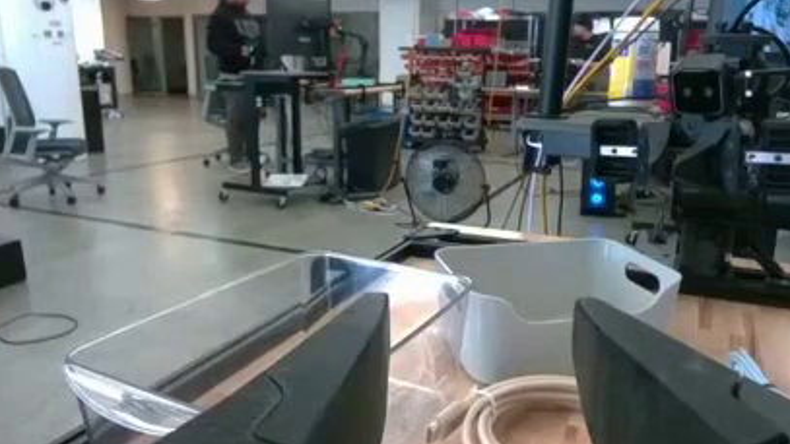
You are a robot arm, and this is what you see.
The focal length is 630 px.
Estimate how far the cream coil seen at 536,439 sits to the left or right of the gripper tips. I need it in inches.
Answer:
2.6 in right
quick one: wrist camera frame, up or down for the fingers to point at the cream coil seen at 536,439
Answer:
Down
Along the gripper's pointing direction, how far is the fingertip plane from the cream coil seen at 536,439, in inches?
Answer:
10.0 in
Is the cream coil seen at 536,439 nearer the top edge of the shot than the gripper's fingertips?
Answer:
No
